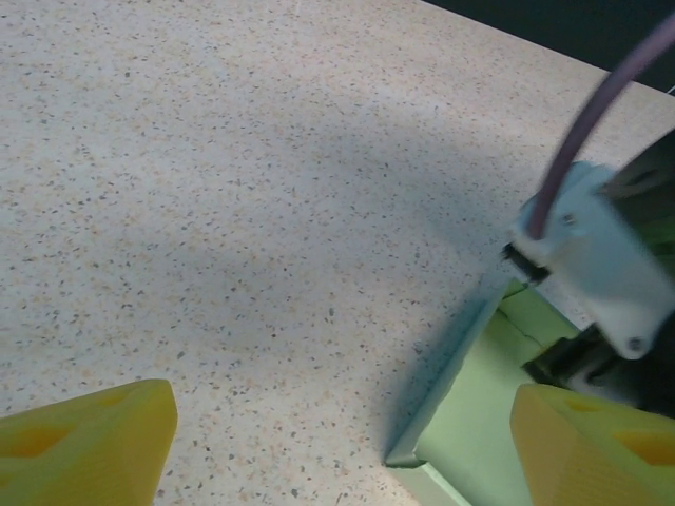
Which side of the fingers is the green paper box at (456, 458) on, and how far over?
Approximately 70mm to the right.
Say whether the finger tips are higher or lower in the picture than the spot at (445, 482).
The finger tips are higher in the picture.
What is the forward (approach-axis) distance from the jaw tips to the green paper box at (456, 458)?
Roughly 100mm ahead of the tips.
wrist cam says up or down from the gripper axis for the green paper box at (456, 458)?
It's down.
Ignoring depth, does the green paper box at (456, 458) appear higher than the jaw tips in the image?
No.
